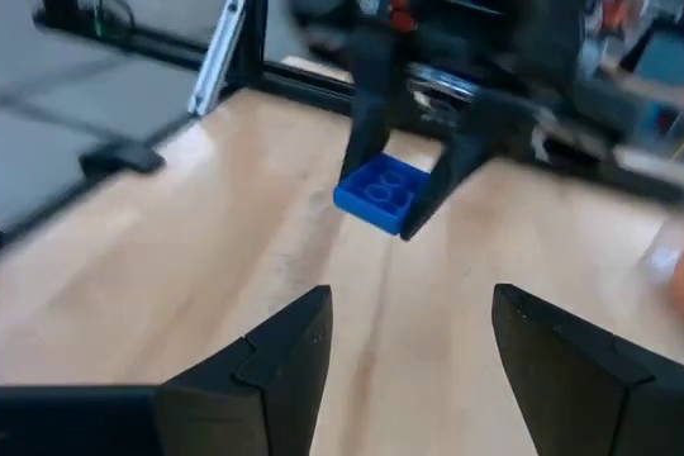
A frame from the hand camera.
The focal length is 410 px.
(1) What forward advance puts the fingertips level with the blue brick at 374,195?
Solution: Approx. 3.5 inches.
